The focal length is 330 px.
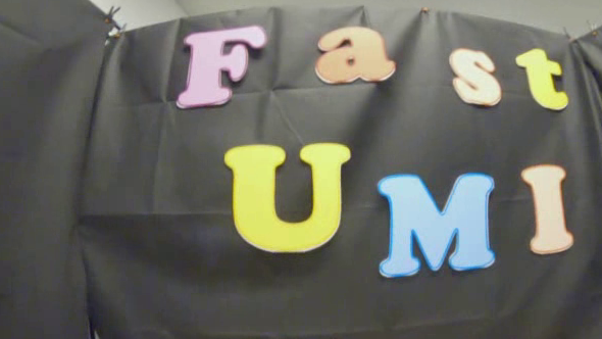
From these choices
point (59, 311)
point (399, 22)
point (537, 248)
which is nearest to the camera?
point (59, 311)

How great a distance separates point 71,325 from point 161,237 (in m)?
0.472

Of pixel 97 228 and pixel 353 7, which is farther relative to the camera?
pixel 353 7

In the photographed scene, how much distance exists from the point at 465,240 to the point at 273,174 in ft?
2.028

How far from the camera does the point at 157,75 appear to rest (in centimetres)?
106.1

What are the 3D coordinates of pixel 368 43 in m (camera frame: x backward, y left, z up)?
(-1.043, -0.231, 0.505)

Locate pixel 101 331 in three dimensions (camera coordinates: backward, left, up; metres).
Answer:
(-0.843, 0.707, -0.611)

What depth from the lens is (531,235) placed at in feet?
2.770

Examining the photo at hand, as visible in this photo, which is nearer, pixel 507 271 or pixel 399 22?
pixel 507 271

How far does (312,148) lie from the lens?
0.950 m

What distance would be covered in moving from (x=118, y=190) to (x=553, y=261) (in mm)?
1495

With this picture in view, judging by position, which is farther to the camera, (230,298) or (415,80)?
(415,80)

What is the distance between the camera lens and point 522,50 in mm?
1001

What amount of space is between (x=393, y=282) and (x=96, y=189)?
101.4 cm

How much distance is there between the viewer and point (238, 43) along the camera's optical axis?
1082 mm

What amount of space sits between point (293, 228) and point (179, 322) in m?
0.498

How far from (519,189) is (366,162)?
1.723 ft

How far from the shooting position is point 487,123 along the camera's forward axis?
942mm

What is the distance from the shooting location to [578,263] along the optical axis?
0.795 m

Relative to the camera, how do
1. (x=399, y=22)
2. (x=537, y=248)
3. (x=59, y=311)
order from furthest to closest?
(x=399, y=22)
(x=537, y=248)
(x=59, y=311)

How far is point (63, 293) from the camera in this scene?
747mm

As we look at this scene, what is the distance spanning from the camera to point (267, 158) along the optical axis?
0.950 meters

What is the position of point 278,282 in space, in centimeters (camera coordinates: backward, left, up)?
(-87.4, 6.7, -36.3)
